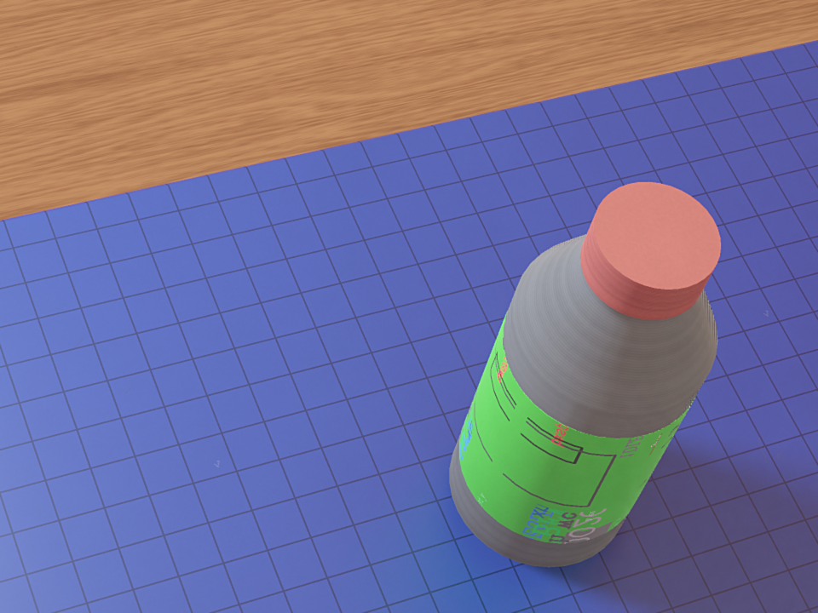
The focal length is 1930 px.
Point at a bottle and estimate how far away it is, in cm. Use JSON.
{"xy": [589, 379], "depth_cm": 45.5}
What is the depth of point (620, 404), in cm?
45.7
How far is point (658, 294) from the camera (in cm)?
43.5
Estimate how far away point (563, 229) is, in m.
0.594
